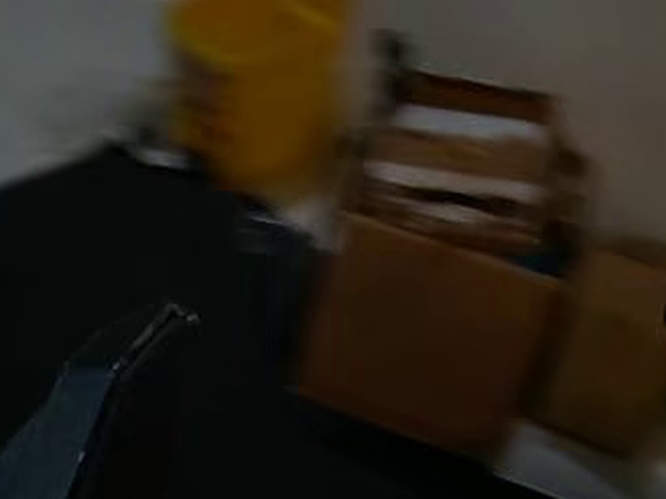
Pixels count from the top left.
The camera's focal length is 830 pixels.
**Question:** The point at <512, 209> — depth in centimetres? Digits only.
**Answer:** 90.0

**Question:** Farther one, the point at <299, 420> or the point at <55, 481>?
**Answer:** point at <299, 420>

**Question:** Tell me the distance from the viewpoint to the point at <378, 149>. Measure in centimetres. Digits only.
**Answer:** 91.2

**Question:** Tell me the distance from the viewpoint to the point at <461, 211>. Measure in centimetres. Digits only.
**Answer:** 89.1

**Question:** Camera distance of the point at <413, 398> in centimetres? Digits only.
**Answer:** 94.0

**Question:** What's the depth to the point at <311, 491> in centimetres? Digits only.
**Answer:** 95.2

**Question:** How far is the point at <55, 481> located from the point at <299, 420> in centimetres? Digits only.
**Answer:** 96.5

